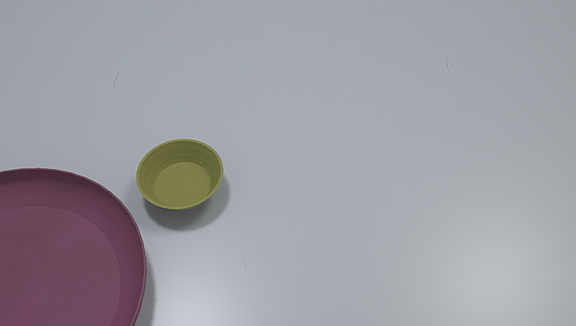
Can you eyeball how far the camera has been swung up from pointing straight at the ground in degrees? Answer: 37
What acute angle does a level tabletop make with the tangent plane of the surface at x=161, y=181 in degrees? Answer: 0
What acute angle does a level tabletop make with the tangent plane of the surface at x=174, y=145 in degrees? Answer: 60
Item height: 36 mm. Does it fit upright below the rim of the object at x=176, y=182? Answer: no
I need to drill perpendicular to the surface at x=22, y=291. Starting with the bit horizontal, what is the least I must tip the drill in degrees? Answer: 90
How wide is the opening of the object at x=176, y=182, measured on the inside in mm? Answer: 71
